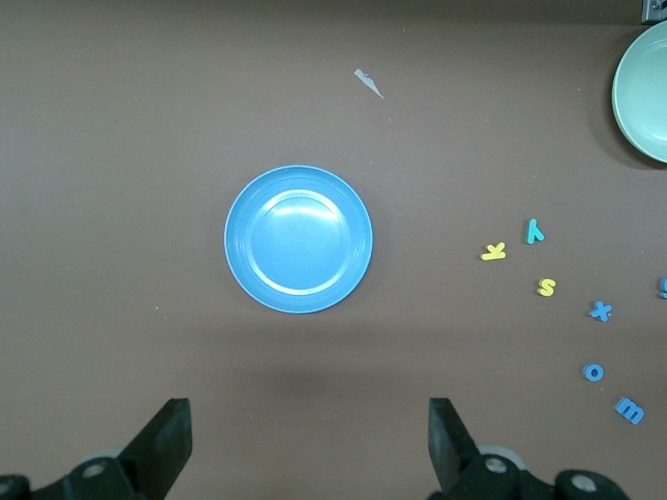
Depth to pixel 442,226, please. approximately 56.6 cm
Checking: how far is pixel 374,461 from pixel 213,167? approximately 47.7 cm
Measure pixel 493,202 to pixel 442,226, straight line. approximately 8.0 cm
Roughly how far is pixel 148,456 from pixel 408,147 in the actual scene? approximately 51.4 cm
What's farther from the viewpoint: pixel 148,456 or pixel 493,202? pixel 493,202
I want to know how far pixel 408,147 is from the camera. approximately 56.1 cm
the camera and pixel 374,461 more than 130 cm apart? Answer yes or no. no
